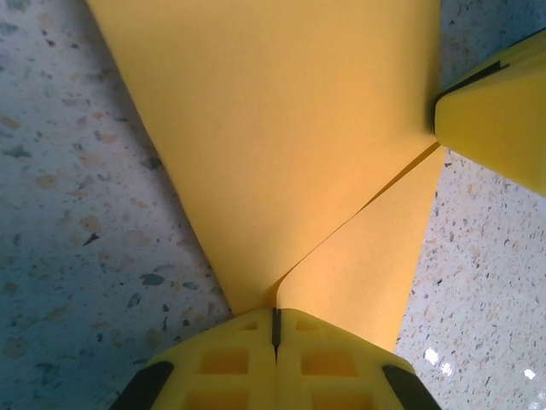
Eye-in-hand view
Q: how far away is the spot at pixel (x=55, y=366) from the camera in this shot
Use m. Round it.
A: About 0.07 m from the camera.
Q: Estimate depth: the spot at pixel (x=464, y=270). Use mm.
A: Approximately 142 mm.
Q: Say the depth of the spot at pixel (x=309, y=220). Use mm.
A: It's about 94 mm away.
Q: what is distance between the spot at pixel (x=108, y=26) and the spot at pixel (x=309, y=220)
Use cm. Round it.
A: They're about 6 cm apart.
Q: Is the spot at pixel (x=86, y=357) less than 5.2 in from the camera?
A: yes
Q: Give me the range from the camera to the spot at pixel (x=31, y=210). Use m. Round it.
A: Roughly 0.06 m.
